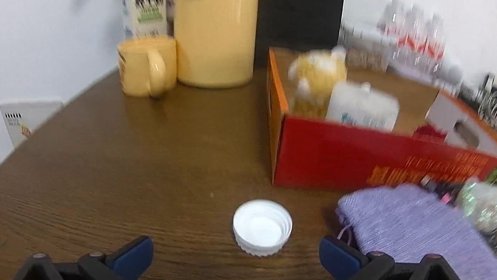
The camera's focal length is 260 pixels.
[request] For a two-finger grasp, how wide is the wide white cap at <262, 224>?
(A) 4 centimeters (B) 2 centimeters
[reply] (A)
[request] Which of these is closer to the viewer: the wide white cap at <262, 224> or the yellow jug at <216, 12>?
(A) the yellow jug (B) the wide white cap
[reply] (B)
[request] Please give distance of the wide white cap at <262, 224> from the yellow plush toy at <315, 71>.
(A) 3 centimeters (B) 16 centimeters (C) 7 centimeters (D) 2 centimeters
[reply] (B)
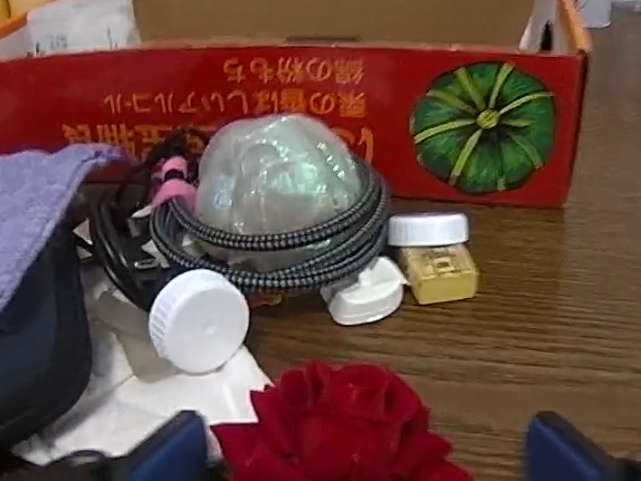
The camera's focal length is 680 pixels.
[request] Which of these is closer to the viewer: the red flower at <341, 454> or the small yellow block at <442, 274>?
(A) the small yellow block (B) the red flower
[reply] (B)
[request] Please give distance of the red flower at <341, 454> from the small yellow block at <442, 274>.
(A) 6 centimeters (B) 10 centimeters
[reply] (B)
